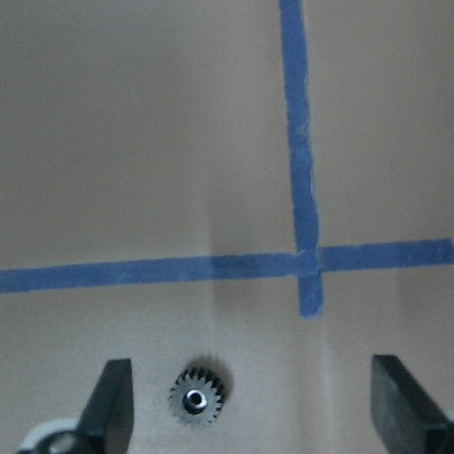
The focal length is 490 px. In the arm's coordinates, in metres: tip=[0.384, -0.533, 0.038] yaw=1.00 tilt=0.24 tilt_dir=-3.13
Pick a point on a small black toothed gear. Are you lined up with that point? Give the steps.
Small black toothed gear: pixel (197, 390)
Going straight down, the gripper lands at: (257, 349)
Offset right in the image: about -0.026 m
Offset up in the image: about -0.017 m
Image right, in the arm's axes = (cos(yaw), sin(yaw)) = (cos(1.00), sin(1.00)) = (0.540, 0.841)
Image up, in the arm's axes = (-sin(yaw), cos(yaw)) = (-0.841, 0.540)
Move = offset right * image right + offset up * image up = -0.026 * (0.540, 0.841) + (-0.017) * (-0.841, 0.540) = (0.000, -0.031) m
Goal = tip + move = (0.384, -0.533) + (0.000, -0.031) = (0.384, -0.564) m
Length of the move = sqrt(0.000^2 + (-0.031)^2) = 0.031 m
Lined up (within 0.02 m)? 0.031 >= 0.02, so no
